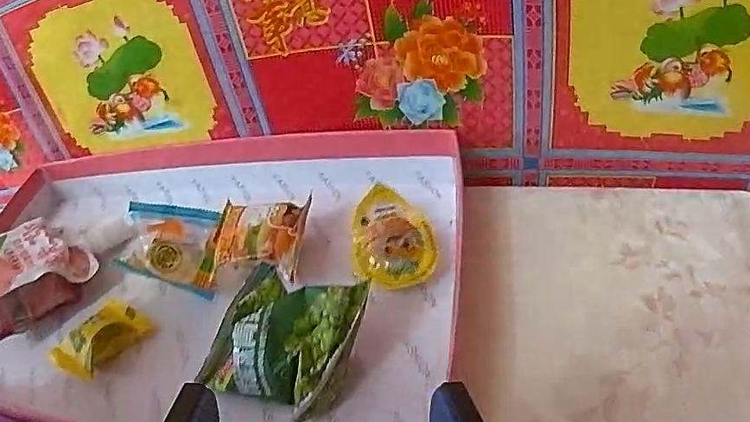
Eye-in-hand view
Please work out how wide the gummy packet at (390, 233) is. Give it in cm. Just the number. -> 3.6
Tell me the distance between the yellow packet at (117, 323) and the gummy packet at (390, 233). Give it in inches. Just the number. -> 5.3
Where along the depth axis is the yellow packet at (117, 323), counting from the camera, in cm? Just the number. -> 23.5
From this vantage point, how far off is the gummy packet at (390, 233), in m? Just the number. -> 0.233
